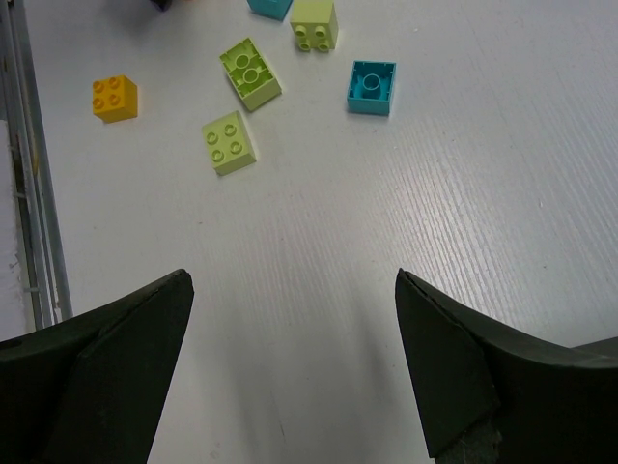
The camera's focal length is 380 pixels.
If this photo were printed on thin paper and held up to a light, would the small lime brick located at [315, 24] look to the right or left of the small yellow brick located at [114, 98] when seen from the back?
Left
To centre the small yellow brick located at [114, 98] in view, should the wrist camera pan left or right?
Left
For the longer lime brick located at [252, 74] to switch to the other side of the gripper, must it move right or left in the camera's view?
Right
